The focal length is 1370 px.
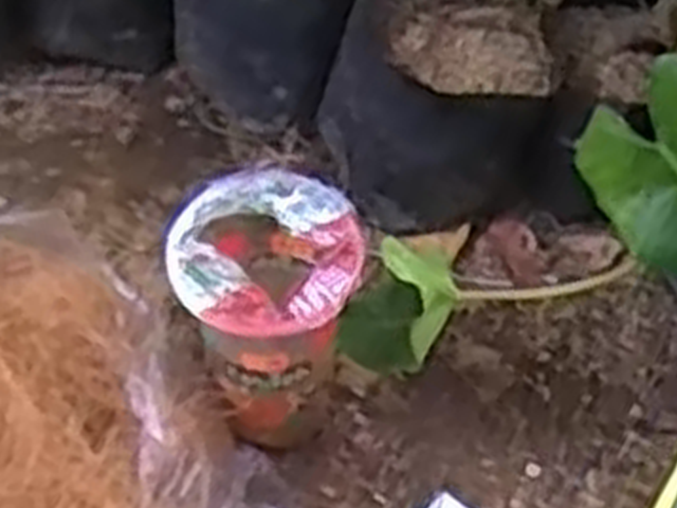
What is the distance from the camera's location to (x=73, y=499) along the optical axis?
570mm

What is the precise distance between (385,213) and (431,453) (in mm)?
156

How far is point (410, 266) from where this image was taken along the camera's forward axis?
0.638 m

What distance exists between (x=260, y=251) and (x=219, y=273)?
64mm

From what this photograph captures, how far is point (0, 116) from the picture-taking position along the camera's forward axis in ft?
2.957

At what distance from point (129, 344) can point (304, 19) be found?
0.241 metres

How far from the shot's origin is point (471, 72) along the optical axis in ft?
2.542

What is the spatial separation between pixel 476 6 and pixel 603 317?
202 millimetres

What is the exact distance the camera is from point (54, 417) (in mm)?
578

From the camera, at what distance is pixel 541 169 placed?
0.829 metres

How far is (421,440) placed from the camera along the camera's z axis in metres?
0.776

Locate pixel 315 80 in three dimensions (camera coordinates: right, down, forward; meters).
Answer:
(-0.013, -0.107, 0.843)

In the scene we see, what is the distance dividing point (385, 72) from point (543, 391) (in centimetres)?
20.7

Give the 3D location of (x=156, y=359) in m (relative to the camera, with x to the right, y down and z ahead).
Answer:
(-0.092, 0.053, 0.708)

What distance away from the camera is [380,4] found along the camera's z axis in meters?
0.785

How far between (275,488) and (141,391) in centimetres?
11.7

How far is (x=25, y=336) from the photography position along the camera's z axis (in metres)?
0.617

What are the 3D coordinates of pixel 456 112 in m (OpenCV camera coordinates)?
(0.067, -0.080, 0.767)
